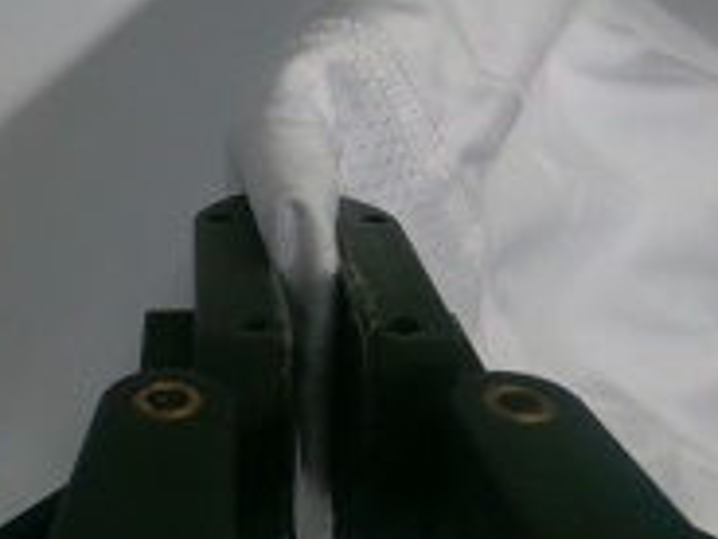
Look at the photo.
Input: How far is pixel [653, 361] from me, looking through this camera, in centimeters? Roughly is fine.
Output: 23
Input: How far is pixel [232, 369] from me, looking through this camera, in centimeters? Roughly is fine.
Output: 8
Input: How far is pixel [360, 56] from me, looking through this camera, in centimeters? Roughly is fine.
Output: 15
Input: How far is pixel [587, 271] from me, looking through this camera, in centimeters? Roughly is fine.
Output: 22
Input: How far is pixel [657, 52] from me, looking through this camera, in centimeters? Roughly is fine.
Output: 26
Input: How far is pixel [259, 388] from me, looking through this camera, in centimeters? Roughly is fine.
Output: 8
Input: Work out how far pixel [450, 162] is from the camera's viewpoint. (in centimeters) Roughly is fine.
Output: 17
